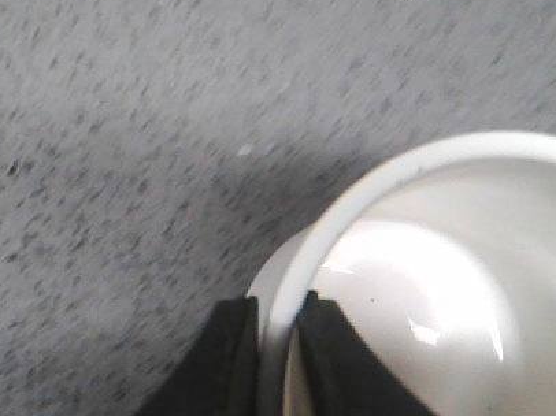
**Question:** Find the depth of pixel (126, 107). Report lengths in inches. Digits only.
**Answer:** 9.0

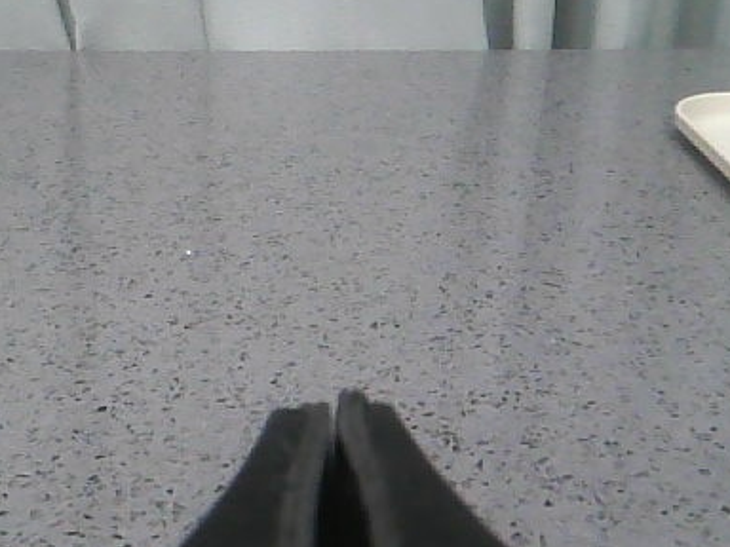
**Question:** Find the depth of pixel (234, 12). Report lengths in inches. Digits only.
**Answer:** 24.4

